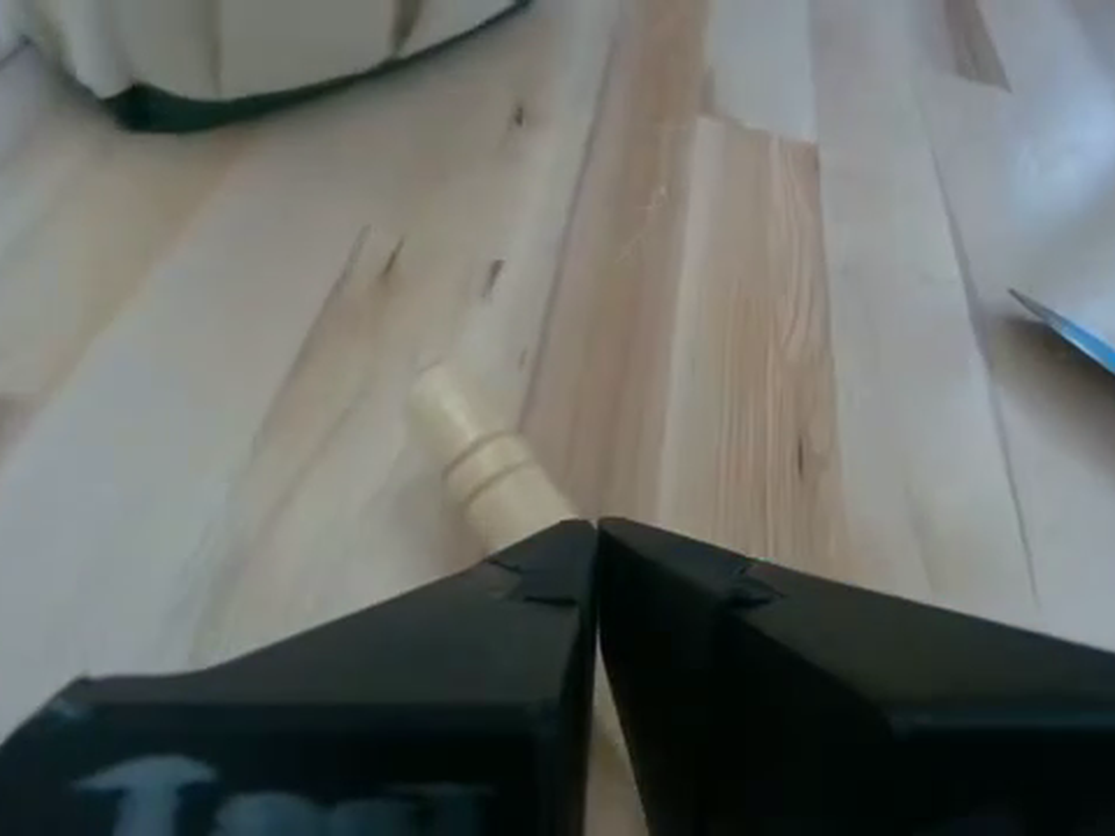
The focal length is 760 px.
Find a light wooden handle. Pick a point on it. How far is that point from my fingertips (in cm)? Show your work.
Where the fingertips would meet: at (597, 557), depth ≈ 11.0 cm
Light wooden handle: at (500, 486), depth ≈ 14.7 cm
Ahead = object depth - fingertip depth = 14.7 - 11.0 = 3.7 cm
Right of the fingertips ≈ -1.5 cm
Down from the fingertips ≈ -0.7 cm
Distance = √(ahead² + right² + down²) = √(3.7² + (-1.5)² + (-0.7)²) = 4.1 cm
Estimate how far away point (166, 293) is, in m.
0.180
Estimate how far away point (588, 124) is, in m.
0.249
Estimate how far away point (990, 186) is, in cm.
26.4
